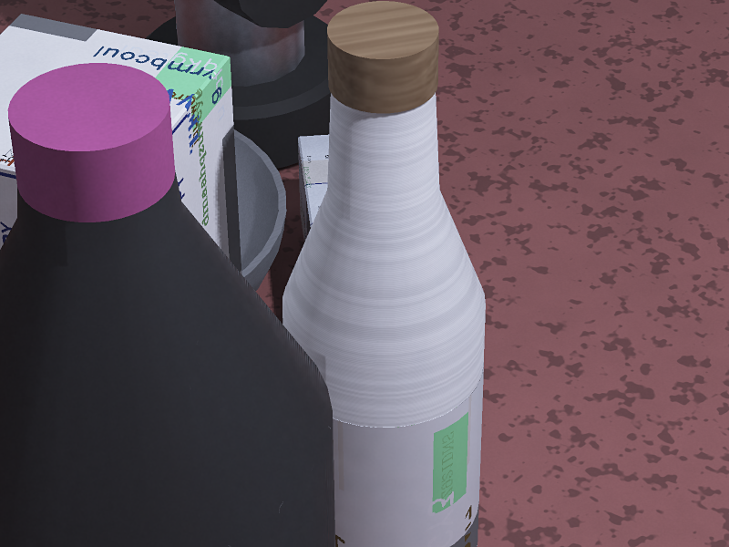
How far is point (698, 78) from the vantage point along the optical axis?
0.974 m

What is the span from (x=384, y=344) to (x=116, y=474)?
0.203m

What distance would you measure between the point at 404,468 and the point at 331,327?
53mm

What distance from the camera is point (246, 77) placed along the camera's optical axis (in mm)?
905

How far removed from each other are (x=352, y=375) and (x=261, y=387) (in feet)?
0.613

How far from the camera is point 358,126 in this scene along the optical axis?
572 mm

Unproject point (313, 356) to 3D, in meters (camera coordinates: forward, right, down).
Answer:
(0.609, -0.015, 0.024)

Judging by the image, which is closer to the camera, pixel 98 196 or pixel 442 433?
pixel 98 196

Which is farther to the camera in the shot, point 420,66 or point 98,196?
point 420,66

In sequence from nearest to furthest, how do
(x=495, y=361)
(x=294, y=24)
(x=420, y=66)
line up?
1. (x=420, y=66)
2. (x=495, y=361)
3. (x=294, y=24)

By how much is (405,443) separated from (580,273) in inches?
10.08

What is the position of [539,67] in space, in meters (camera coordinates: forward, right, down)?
(0.983, 0.081, -0.096)

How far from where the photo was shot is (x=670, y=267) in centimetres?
86.2

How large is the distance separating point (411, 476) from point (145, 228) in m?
0.248

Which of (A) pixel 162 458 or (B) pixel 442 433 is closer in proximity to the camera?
(A) pixel 162 458

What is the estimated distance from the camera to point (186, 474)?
1.337 ft

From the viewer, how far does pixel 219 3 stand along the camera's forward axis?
0.881 metres

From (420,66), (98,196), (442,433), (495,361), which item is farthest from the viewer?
(495,361)

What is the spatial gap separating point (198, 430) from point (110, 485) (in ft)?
0.064

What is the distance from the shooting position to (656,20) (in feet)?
3.331

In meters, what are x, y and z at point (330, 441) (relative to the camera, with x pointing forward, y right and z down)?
(0.438, -0.007, 0.035)

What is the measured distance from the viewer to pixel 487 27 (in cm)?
101.1

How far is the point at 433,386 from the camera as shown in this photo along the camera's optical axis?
610mm
